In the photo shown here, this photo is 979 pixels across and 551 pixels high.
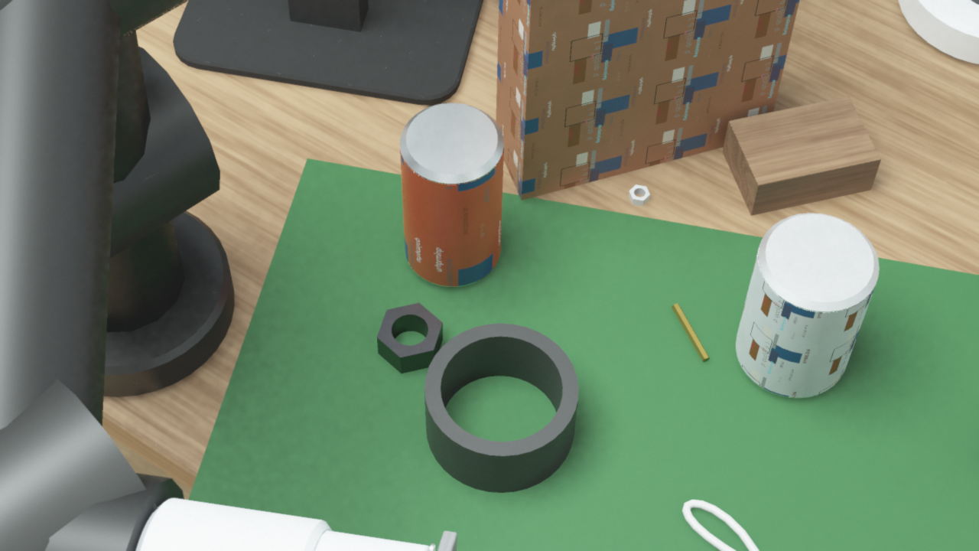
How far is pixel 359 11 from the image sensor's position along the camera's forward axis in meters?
1.235

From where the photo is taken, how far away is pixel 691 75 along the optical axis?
1123mm

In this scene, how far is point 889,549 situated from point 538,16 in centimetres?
39.3

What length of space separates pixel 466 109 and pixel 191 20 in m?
0.300

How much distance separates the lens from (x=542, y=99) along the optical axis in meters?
1.090

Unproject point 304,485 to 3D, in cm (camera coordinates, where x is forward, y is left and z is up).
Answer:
(104.4, 11.7, -13.2)

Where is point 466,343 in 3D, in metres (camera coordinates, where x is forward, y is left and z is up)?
(1.049, 0.014, -0.043)

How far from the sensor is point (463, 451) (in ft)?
3.315

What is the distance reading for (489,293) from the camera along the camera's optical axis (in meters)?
1.129

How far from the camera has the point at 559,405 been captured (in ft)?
3.475

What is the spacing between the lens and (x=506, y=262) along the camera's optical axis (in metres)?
1.144

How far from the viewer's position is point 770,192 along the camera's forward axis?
1153 millimetres

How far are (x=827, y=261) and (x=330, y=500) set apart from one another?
341 mm

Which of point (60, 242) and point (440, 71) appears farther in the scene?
point (440, 71)

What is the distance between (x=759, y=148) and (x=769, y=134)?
0.015 meters

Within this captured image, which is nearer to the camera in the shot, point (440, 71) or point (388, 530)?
point (388, 530)
